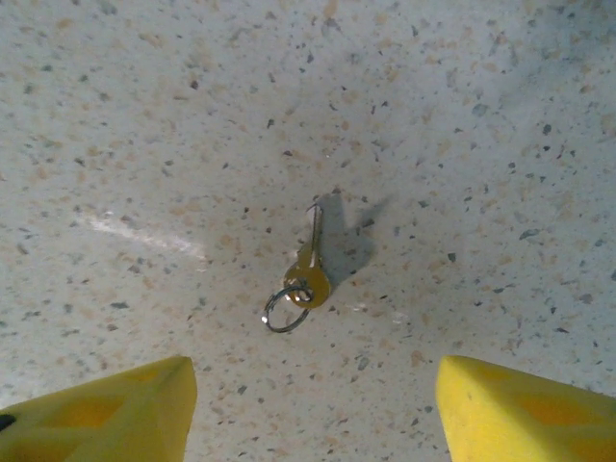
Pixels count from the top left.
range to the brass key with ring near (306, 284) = 11 cm
